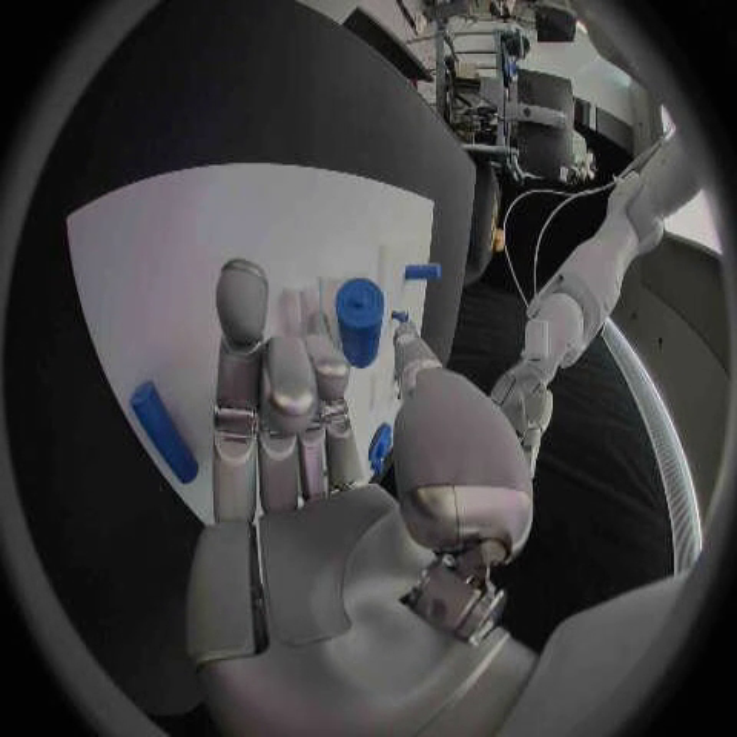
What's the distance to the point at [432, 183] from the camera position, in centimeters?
about 26.7 cm

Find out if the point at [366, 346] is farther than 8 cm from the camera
yes

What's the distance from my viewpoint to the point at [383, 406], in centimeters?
about 31.8 cm

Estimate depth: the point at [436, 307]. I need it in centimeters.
about 44.2 cm

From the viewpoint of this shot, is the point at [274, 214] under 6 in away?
yes

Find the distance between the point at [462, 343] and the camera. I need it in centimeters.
about 150.0 cm

